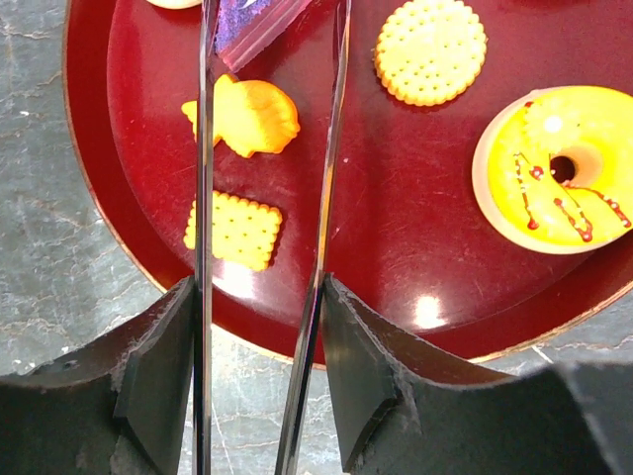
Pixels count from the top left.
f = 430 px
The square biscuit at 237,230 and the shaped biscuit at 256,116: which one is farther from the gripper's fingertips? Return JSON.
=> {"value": "shaped biscuit"}
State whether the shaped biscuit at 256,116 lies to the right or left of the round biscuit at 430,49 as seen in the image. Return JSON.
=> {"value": "left"}
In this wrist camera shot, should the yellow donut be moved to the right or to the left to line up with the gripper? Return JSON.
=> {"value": "left"}
